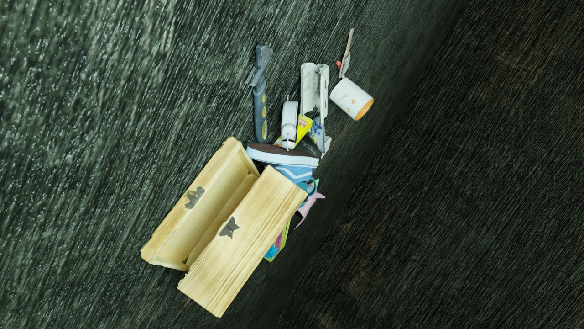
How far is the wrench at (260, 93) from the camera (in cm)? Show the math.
Edge pixels: (264, 44), (257, 142)
Actual size parallel to the image plane ≈ 18.8 cm
Size in pixels = √((264 − 257)² + (142 − 44)²) = 98 px
Focal length ≈ 420 px
Depth = focal length × actual size ÷ size in pixels = 420 × 18.8 ÷ 98 = 80.6 cm
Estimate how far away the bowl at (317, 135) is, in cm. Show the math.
Edge pixels: (317, 115), (322, 153)
Actual size parallel to the image plane ≈ 11.0 cm
Size in pixels = √((322 − 317)² + (153 − 115)²) = 38 px
Depth = focal length × actual size ÷ size in pixels = 420 × 11.0 ÷ 38 = 121.6 cm
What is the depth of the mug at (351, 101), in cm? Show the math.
Edge pixels: (335, 85), (367, 111)
Actual size parallel to the image plane ≈ 12.2 cm
Size in pixels = √((367 − 335)² + (111 − 85)²) = 41 px
Depth = focal length × actual size ÷ size in pixels = 420 × 12.2 ÷ 41 = 125.0 cm
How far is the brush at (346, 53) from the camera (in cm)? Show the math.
Edge pixels: (354, 28), (340, 78)
Actual size parallel to the image plane ≈ 13.7 cm
Size in pixels = √((354 − 340)² + (78 − 28)²) = 52 px
Depth = focal length × actual size ÷ size in pixels = 420 × 13.7 ÷ 52 = 110.7 cm
